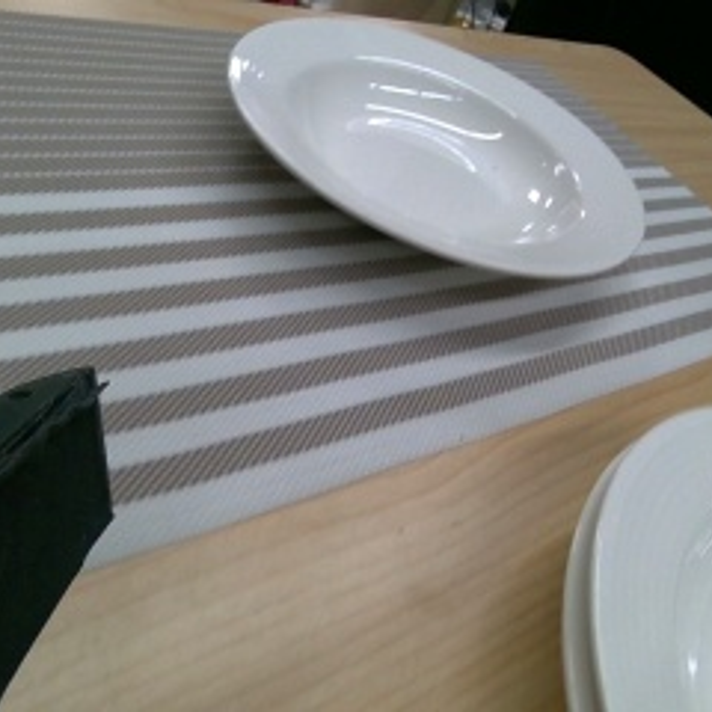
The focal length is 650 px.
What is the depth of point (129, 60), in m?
0.327
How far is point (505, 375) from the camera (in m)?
0.258
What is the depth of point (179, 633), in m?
0.156
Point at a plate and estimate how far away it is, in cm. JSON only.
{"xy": [431, 143], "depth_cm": 35.6}
